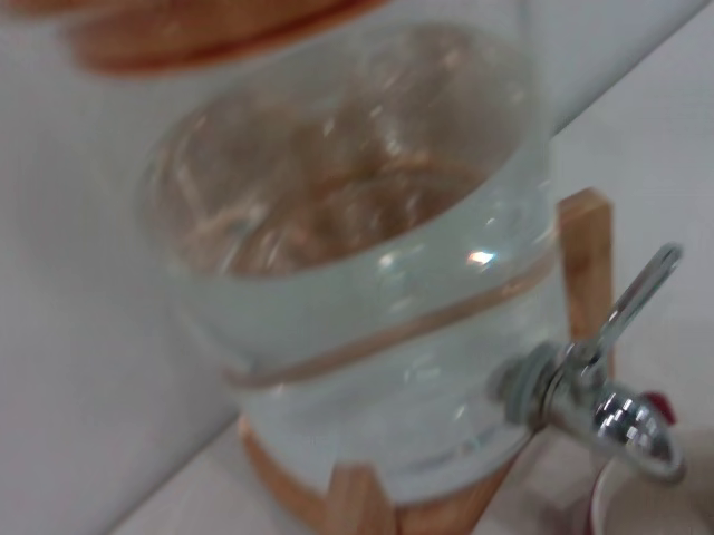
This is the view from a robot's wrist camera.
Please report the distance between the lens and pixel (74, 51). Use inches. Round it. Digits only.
11
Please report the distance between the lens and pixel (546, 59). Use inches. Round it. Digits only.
21
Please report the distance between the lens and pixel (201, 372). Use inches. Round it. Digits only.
16
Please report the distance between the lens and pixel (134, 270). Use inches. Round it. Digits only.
14
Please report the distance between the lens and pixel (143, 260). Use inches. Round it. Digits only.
14
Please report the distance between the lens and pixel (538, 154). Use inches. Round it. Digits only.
22
